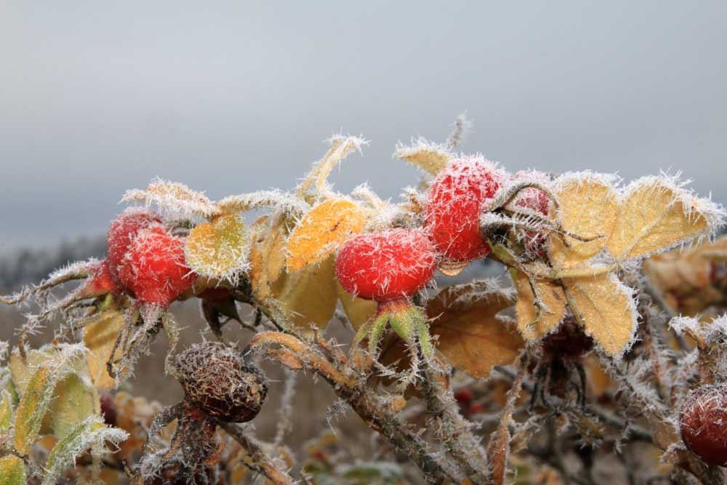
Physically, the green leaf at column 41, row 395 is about 1.1 inches in length.
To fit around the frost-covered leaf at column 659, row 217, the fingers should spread 0.7 inches.
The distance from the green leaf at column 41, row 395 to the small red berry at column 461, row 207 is 4.5 inches.
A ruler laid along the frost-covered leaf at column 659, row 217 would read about 1.0 inches.
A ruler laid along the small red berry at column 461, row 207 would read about 0.9 inches.
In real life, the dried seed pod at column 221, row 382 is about 0.9 inches long.
